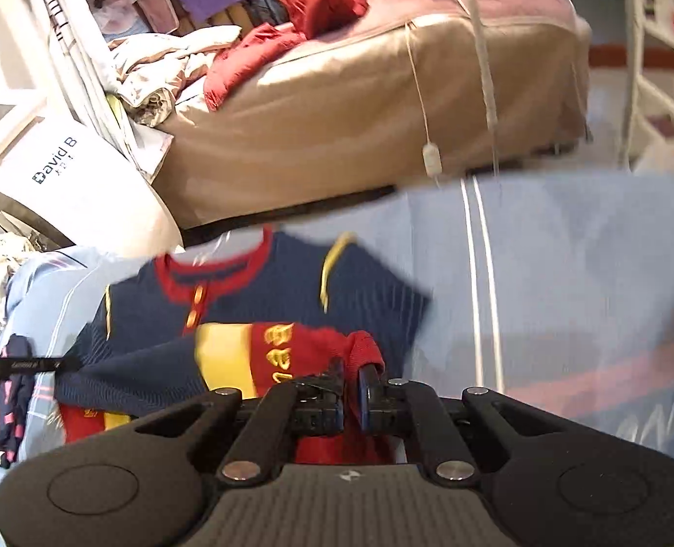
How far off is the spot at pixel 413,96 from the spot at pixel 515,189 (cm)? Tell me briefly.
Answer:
Between the spot at pixel 515,189 and the spot at pixel 413,96, the distance is 64.5cm.
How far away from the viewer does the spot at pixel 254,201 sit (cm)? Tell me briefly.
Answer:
The spot at pixel 254,201 has a depth from the camera of 120.5cm.
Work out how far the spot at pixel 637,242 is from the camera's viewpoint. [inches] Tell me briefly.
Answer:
In camera coordinates, the spot at pixel 637,242 has a depth of 7.8in.
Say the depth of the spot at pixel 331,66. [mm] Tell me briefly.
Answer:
The spot at pixel 331,66 lies at roughly 777mm from the camera.
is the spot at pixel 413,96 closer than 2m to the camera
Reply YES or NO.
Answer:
YES
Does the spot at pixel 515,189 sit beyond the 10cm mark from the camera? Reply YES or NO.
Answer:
YES
